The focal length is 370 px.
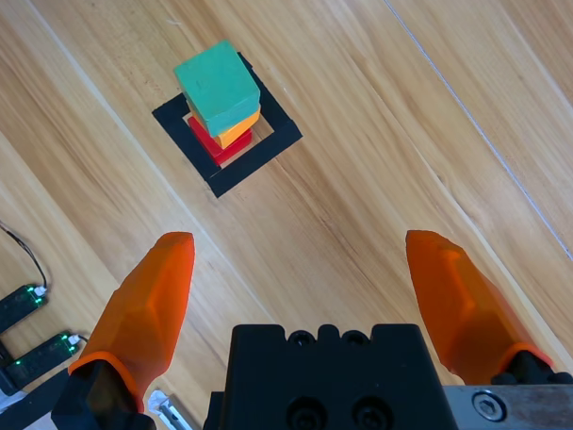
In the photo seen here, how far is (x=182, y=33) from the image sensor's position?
35.5 cm

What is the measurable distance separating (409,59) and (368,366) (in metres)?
0.374

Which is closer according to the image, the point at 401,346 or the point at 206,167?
the point at 401,346

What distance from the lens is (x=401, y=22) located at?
1.245ft

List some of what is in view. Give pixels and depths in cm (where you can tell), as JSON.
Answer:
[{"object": "black tape square", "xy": [279, 143], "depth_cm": 35.9}, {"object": "teal-green cube", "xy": [218, 81], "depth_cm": 23.6}, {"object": "red cube", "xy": [204, 140]}, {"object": "yellow cube", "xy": [240, 130], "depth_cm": 29.6}]

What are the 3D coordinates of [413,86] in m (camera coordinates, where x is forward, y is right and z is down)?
(0.376, 0.129, -0.130)

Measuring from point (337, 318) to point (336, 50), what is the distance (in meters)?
0.264

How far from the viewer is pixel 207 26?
1.174 ft

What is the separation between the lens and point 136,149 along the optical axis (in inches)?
13.57

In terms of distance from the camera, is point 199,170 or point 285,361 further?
point 199,170

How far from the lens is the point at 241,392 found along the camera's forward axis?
0.225 ft

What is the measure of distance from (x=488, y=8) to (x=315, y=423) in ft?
1.510

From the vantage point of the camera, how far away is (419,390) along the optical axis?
6.9cm

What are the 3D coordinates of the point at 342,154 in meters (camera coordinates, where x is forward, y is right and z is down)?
(0.365, 0.055, -0.060)

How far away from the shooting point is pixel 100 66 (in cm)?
34.5

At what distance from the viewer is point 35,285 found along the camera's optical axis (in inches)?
12.91

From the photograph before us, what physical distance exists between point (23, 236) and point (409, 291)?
367 mm

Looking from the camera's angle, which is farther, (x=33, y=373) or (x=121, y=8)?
(x=121, y=8)
